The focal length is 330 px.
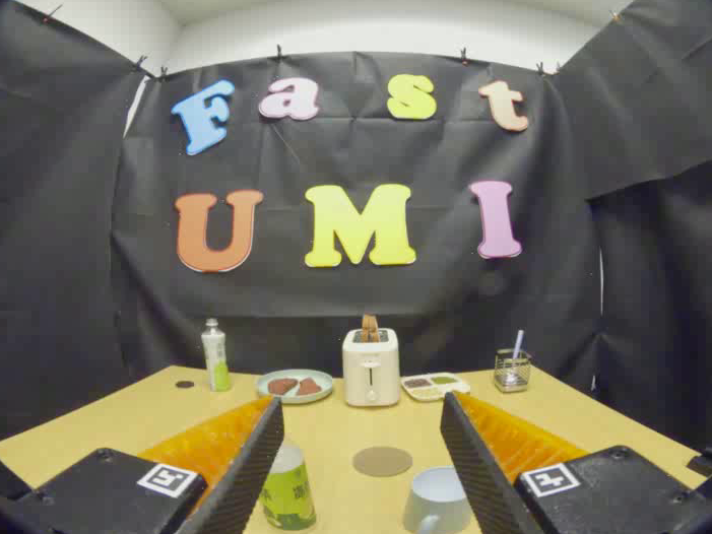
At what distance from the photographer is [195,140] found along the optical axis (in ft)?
3.379

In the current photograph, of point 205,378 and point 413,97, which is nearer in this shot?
point 205,378

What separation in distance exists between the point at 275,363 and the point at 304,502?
0.714m

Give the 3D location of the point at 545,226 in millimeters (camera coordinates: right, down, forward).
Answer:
(670, -163, 1009)

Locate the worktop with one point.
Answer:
(348, 531)

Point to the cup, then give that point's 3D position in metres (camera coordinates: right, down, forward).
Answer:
(438, 504), at (0.080, 0.266, 0.227)

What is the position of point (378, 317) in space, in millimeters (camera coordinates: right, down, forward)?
(66, 171, 963)

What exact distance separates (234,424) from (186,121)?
52.28 inches

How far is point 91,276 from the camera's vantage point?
811 mm

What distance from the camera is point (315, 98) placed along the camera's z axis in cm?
107.2

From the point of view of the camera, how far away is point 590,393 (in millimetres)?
948

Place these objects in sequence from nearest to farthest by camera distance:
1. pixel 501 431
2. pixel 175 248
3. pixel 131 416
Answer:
pixel 501 431 < pixel 131 416 < pixel 175 248

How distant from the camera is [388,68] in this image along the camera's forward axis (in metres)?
1.099

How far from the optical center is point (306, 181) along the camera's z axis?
1036mm

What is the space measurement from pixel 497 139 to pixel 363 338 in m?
0.954

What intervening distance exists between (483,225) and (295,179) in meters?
0.645

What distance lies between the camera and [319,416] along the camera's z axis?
0.602m

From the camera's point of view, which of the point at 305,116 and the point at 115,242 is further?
the point at 305,116

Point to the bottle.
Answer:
(288, 488)

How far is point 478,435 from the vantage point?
10.0 centimetres
